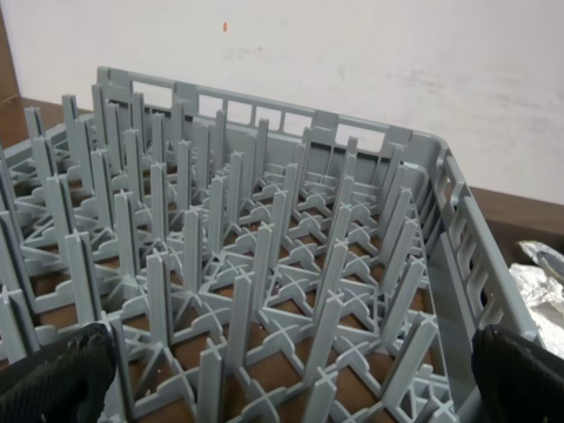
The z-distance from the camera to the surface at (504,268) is 24 cm.
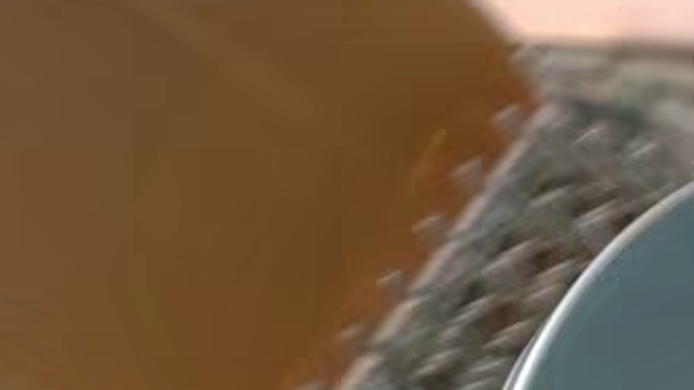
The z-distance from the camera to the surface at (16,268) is 70 cm.
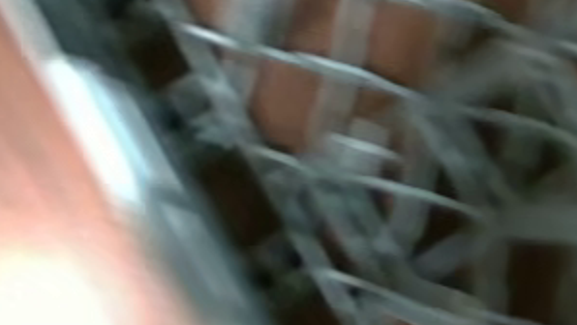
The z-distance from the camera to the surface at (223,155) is 24 cm.
